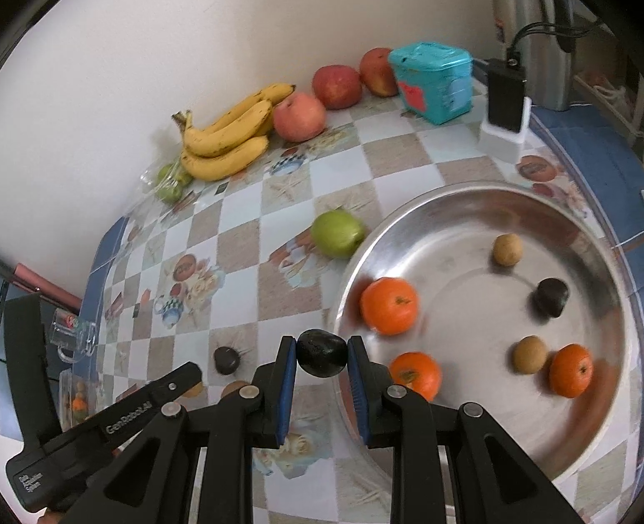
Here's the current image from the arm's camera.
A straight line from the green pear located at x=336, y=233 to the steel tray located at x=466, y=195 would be 10.7 cm long.
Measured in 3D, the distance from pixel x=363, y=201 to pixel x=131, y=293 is 40.9 cm.
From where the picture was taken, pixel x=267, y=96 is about 31.5 cm away.
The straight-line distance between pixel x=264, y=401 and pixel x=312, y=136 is 32.1 cm.
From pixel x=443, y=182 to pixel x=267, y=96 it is 27.5 cm.
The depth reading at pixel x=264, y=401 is 7.3 cm.
